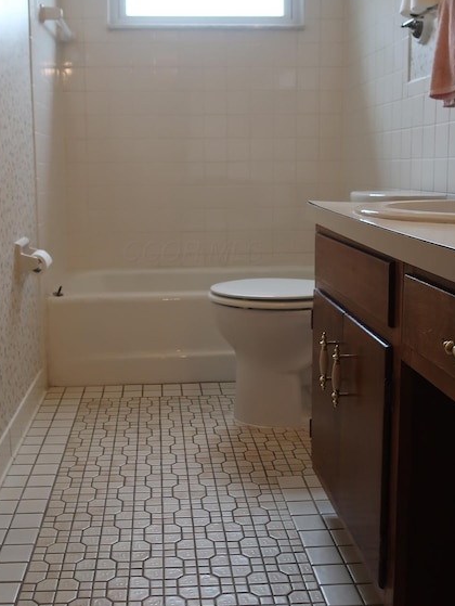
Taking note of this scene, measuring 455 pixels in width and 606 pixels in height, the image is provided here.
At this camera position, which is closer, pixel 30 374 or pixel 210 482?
pixel 210 482

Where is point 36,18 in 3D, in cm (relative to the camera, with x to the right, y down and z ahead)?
(-75, -112, 257)

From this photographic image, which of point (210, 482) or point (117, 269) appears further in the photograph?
point (117, 269)

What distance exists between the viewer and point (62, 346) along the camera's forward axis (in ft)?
9.32

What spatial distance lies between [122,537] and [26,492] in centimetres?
38

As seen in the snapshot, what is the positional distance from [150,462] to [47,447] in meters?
0.37

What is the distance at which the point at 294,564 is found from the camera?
1623mm

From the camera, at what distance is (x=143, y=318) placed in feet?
9.44

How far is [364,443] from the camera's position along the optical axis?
4.37ft

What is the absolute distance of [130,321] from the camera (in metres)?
2.87

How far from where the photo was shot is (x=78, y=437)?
233 centimetres

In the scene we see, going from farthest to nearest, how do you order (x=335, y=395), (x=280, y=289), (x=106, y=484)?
(x=280, y=289)
(x=106, y=484)
(x=335, y=395)

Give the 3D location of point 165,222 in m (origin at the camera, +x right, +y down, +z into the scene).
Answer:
(-0.32, -0.42, 3.48)

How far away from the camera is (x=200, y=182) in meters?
3.47

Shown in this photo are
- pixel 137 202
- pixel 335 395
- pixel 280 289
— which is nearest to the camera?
pixel 335 395

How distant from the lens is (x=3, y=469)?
79.9 inches

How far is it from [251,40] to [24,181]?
1.57 metres

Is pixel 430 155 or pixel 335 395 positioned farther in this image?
pixel 430 155

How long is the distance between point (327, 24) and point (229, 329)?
187 cm

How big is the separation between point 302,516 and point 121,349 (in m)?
1.28

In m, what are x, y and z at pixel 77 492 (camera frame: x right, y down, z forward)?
(-0.43, 0.53, 1.95)

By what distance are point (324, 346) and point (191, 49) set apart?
7.44ft

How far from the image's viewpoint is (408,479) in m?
1.17
